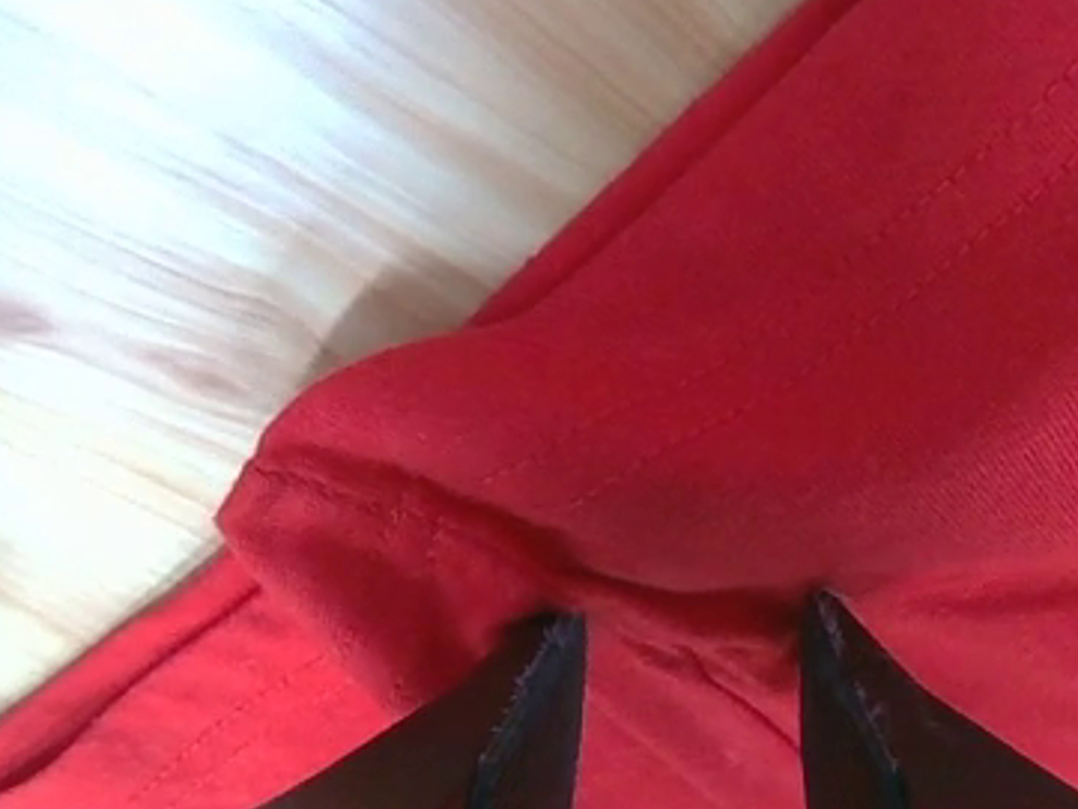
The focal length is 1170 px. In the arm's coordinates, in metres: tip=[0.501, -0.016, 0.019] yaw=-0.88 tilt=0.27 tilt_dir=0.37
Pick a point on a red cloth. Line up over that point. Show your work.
Red cloth: at (1025, 314)
Going straight down, the gripper lands at: (689, 621)
Offset right in the image ≈ 0.036 m
Offset up in the image ≈ 0.044 m
Image right, in the arm's axes = (cos(yaw), sin(yaw)) = (cos(-0.88), sin(-0.88)) = (0.637, -0.771)
Image up, in the arm's axes = (-sin(yaw), cos(yaw)) = (0.771, 0.637)
Move = offset right × image right + offset up × image up = 0.036 × (0.637, -0.771) + 0.044 × (0.771, 0.637) = (0.057, 0.000) m
Goal = tip + move = (0.501, -0.016) + (0.057, 0.000) = (0.558, -0.016) m
Length of the move = √(0.057² + 0.000²) = 0.057 m
Lined up before moving (within 0.02 m)? 0.057 ≥ 0.02, so no
